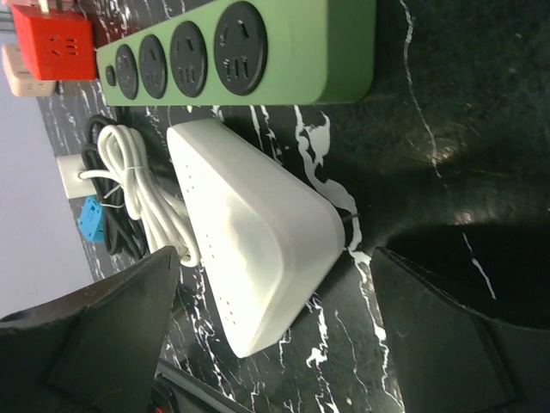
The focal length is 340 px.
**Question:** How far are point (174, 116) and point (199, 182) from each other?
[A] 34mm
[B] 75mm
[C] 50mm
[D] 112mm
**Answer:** [D] 112mm

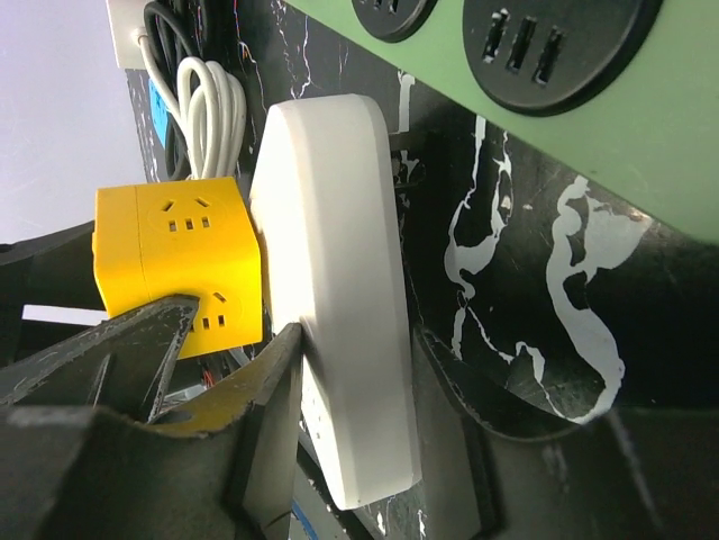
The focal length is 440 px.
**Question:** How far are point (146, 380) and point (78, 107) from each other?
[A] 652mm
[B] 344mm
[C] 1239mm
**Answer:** [A] 652mm

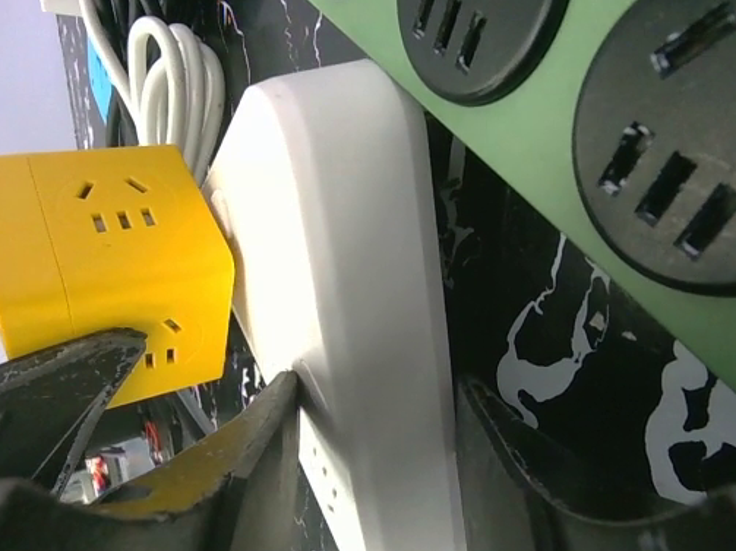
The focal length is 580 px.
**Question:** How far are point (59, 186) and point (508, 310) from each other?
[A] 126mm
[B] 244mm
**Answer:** [A] 126mm

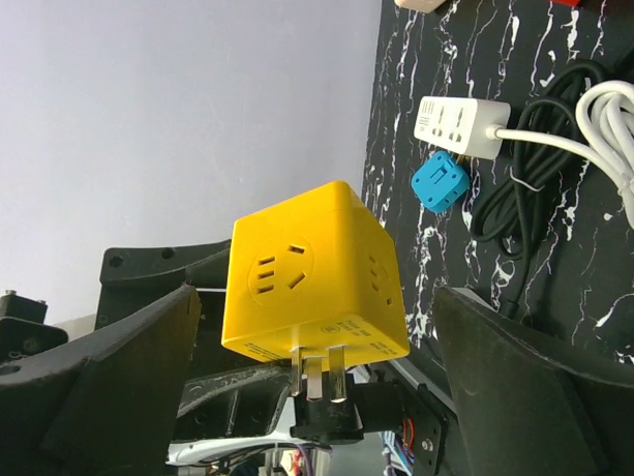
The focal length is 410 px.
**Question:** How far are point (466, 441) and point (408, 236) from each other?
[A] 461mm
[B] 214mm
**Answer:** [A] 461mm

